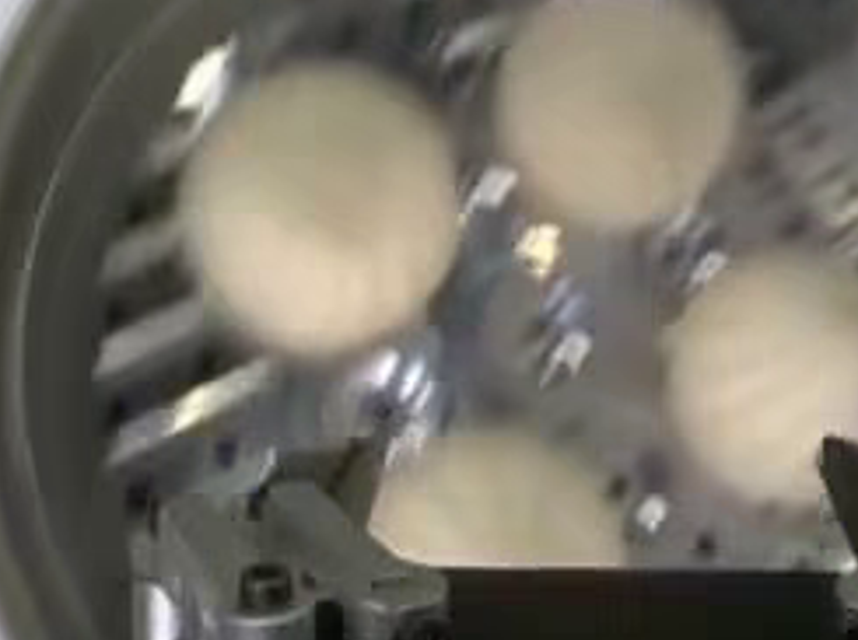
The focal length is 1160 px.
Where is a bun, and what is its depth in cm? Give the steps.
Pixel: (611, 106)
Edge pixels: (499, 110), (740, 110)
Size in the image = 740 - 499 = 241 px
True size ≈ 7.1 cm
Depth = focal length * true size / size in the image = 1160 * 7.1 / 241 = 34.2 cm
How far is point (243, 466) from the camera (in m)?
0.305
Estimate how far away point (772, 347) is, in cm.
33.0
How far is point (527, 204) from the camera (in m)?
0.347
